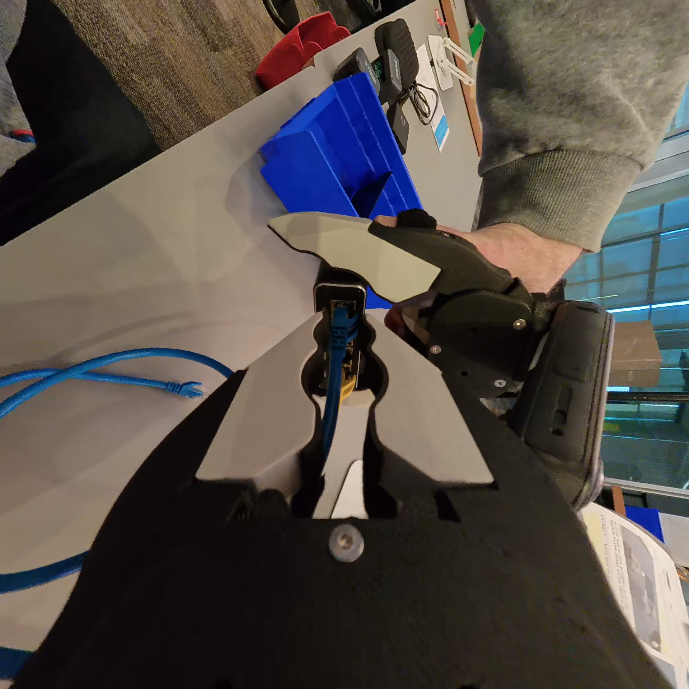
* **nearer to lens (the spot at <258, 217> / the spot at <617, 88>):** the spot at <617, 88>
* **nearer to lens (the spot at <322, 450> / the spot at <672, 24>):** the spot at <322, 450>
* **nearer to lens (the spot at <49, 434> / the spot at <295, 158>):** the spot at <49, 434>
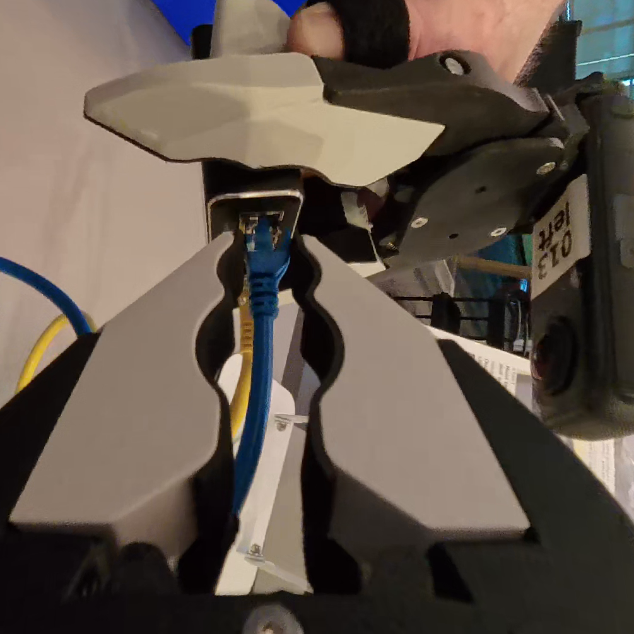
* **nearer to lens (the spot at <79, 481> / the spot at <285, 408>):** the spot at <79, 481>
* **nearer to lens (the spot at <398, 125> / the spot at <398, 551>):** the spot at <398, 551>
